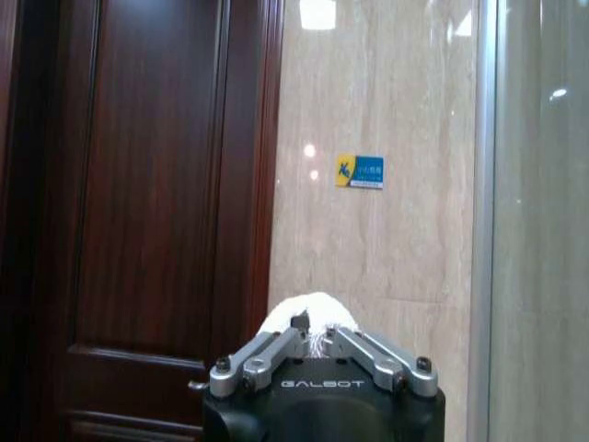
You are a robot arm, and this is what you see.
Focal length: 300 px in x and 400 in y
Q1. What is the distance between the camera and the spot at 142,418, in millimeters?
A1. 854 mm.

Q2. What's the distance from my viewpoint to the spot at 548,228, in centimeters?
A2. 70.8 cm.

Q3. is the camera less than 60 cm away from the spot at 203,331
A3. No.

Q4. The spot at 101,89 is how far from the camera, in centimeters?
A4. 92.7 cm.

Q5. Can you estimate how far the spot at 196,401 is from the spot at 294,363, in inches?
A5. 32.2 in.

